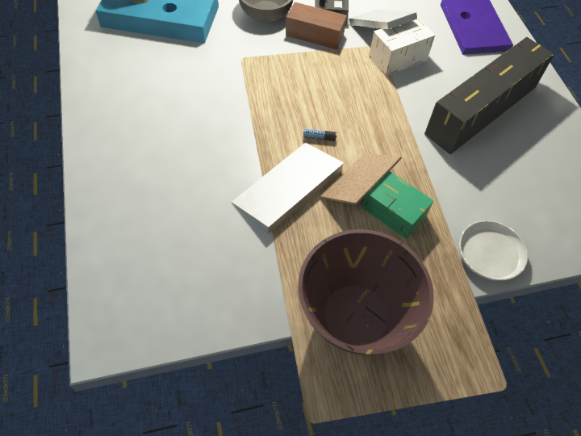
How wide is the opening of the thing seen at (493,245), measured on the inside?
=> 9 cm.
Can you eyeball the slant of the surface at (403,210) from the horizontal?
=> 0 deg.
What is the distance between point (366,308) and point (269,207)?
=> 19 cm.
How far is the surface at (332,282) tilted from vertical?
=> 26 deg.
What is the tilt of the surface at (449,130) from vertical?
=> 0 deg.
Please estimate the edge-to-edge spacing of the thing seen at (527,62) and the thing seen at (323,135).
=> 14 cm.
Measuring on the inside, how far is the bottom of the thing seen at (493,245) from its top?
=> 1 cm.
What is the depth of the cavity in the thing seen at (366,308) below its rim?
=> 8 cm.
